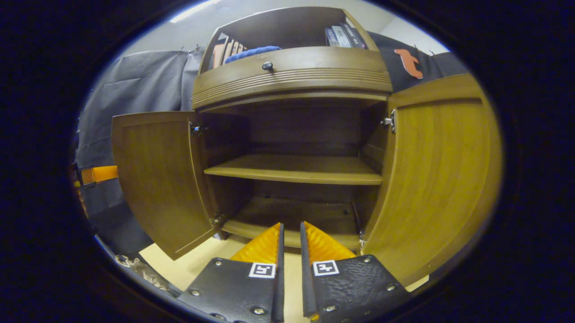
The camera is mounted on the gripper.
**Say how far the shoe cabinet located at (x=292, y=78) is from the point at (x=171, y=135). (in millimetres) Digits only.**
335

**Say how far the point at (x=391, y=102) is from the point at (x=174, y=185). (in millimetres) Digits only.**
570

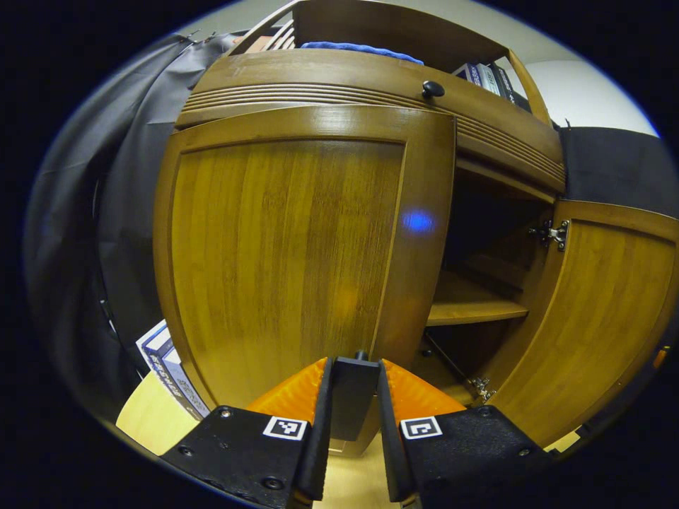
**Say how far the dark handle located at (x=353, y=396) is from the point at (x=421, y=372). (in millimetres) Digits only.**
437

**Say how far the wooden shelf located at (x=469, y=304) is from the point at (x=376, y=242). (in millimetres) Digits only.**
243

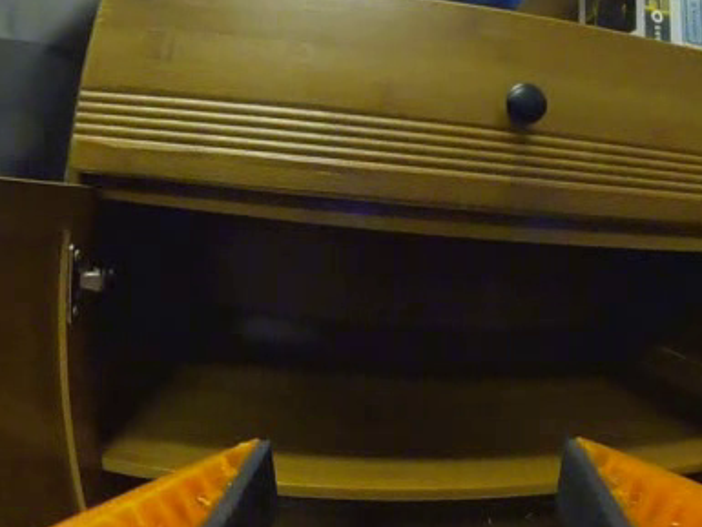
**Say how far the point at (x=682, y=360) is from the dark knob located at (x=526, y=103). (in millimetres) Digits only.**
371

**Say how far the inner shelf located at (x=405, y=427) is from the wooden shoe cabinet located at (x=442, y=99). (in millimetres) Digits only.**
325

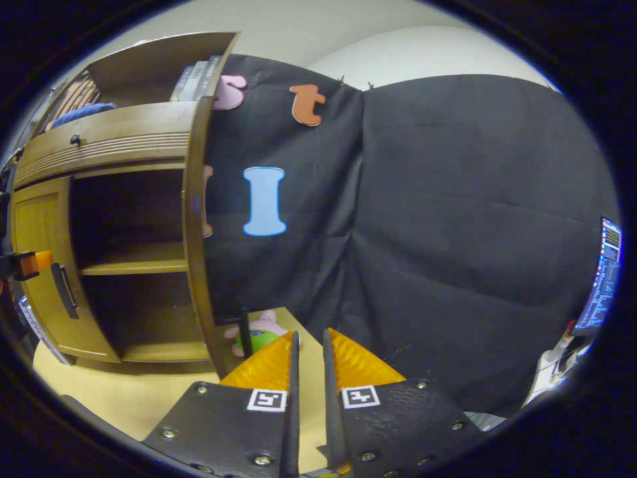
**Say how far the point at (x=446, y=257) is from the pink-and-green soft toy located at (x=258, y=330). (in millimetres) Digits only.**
674

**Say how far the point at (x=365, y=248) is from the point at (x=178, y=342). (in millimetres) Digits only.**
852

